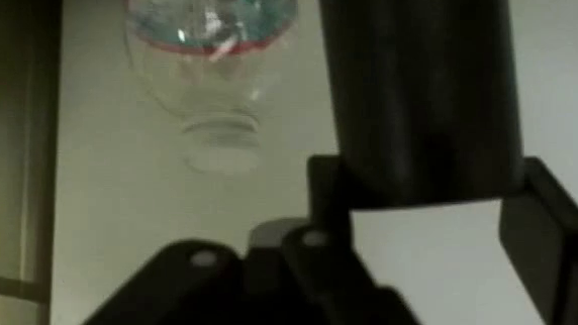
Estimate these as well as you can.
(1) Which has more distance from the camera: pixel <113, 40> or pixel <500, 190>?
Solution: pixel <113, 40>
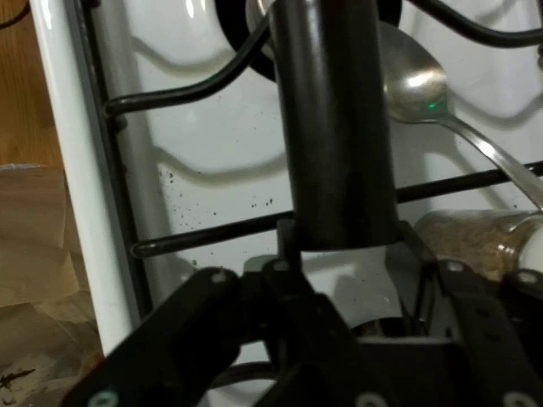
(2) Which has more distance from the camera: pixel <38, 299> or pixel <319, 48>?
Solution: pixel <38, 299>
